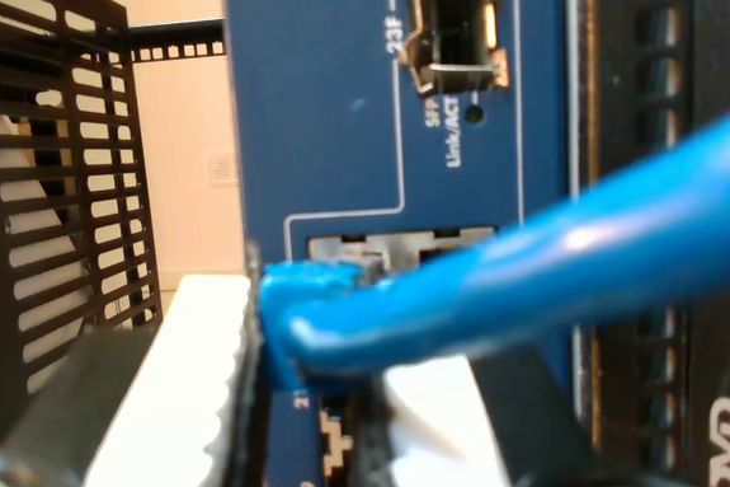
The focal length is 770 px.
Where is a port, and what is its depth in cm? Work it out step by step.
Position in the image: (455, 54)
Endpoints: (403, 50), (497, 39)
Size in pixels = sqrt((497 - 403)**2 + (50 - 39)**2) = 95 px
Actual size ~ 1.2 cm
Distance = focal length * actual size / size in pixels = 770 * 1.2 / 95 = 9.7 cm
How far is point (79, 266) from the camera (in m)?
0.407
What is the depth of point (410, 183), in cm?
10.4
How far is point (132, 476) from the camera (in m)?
0.069
